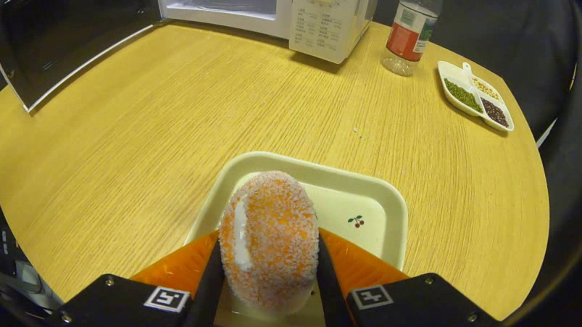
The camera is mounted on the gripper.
If you measured straight from the cream tray seen at (x=367, y=212) to the plastic bottle seen at (x=412, y=20) with a ruler, what would you get?
I get 287mm.
Give the range difference of the plastic bottle seen at (x=412, y=20) relative to the cream tray seen at (x=367, y=212).
My estimate is 48mm.
Could you tell me how far apart the round wooden table seen at (x=165, y=126) and the spot at (x=168, y=272) really are?
Roughly 179mm in a straight line.
How far is the spot at (x=114, y=270) from the spot at (x=448, y=175)?
About 337mm, straight-line.
Give me the direct distance from the spot at (x=338, y=245) to the spot at (x=93, y=158).
Just about 246mm.
How far away from the viewer does the round wooden table seen at (x=165, y=126) sit?
Approximately 216mm.
What's the distance to the spot at (x=391, y=232) from the camera position?
Around 168mm.
